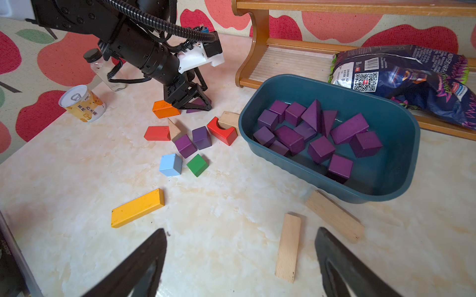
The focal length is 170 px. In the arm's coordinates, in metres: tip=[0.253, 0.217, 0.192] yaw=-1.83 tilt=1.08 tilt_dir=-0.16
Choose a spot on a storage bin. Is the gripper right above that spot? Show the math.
Storage bin: at (401, 164)
Where the gripper would land: (261, 255)
Error right in the image: about 0.196 m
Error up in the image: about 0.095 m
Image right, in the arm's axes = (cos(yaw), sin(yaw)) = (cos(-1.83), sin(-1.83)) = (-0.256, -0.967)
Image up, in the arm's axes = (-sin(yaw), cos(yaw)) = (0.967, -0.256)
Move = error right * image right + error up * image up = 0.196 * (-0.256, -0.967) + 0.095 * (0.967, -0.256) = (0.042, -0.214) m
New position = tip + move = (0.253, 0.217) + (0.042, -0.214) = (0.295, 0.003) m
Distance to move = sqrt(0.042^2 + (-0.214)^2) = 0.218 m
Lined up (within 0.02 m)? 0.218 >= 0.02, so no
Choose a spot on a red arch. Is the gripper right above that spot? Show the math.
Red arch: at (221, 131)
Where the gripper would land: (261, 255)
Error right in the image: about -0.064 m
Error up in the image: about 0.196 m
Image right, in the arm's axes = (cos(yaw), sin(yaw)) = (cos(-1.83), sin(-1.83)) = (-0.256, -0.967)
Image up, in the arm's axes = (-sin(yaw), cos(yaw)) = (0.967, -0.256)
Move = error right * image right + error up * image up = -0.064 * (-0.256, -0.967) + 0.196 * (0.967, -0.256) = (0.206, 0.012) m
New position = tip + move = (0.253, 0.217) + (0.206, 0.012) = (0.459, 0.229) m
Distance to move = sqrt(0.206^2 + 0.012^2) = 0.206 m
Lined up (within 0.02 m)? 0.206 >= 0.02, so no
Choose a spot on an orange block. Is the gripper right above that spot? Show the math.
Orange block: at (164, 109)
Where the gripper would land: (261, 255)
Error right in the image: about -0.212 m
Error up in the image: about 0.275 m
Image right, in the arm's axes = (cos(yaw), sin(yaw)) = (cos(-1.83), sin(-1.83)) = (-0.256, -0.967)
Image up, in the arm's axes = (-sin(yaw), cos(yaw)) = (0.967, -0.256)
Move = error right * image right + error up * image up = -0.212 * (-0.256, -0.967) + 0.275 * (0.967, -0.256) = (0.320, 0.135) m
New position = tip + move = (0.253, 0.217) + (0.320, 0.135) = (0.573, 0.352) m
Distance to move = sqrt(0.320^2 + 0.135^2) = 0.347 m
Lined up (within 0.02 m)? 0.347 >= 0.02, so no
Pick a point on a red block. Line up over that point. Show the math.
Red block: at (156, 133)
Where the gripper would land: (261, 255)
Error right in the image: about -0.221 m
Error up in the image: about 0.217 m
Image right, in the arm's axes = (cos(yaw), sin(yaw)) = (cos(-1.83), sin(-1.83)) = (-0.256, -0.967)
Image up, in the arm's axes = (-sin(yaw), cos(yaw)) = (0.967, -0.256)
Move = error right * image right + error up * image up = -0.221 * (-0.256, -0.967) + 0.217 * (0.967, -0.256) = (0.266, 0.158) m
New position = tip + move = (0.253, 0.217) + (0.266, 0.158) = (0.519, 0.375) m
Distance to move = sqrt(0.266^2 + 0.158^2) = 0.309 m
Lined up before moving (within 0.02 m)? 0.309 >= 0.02, so no
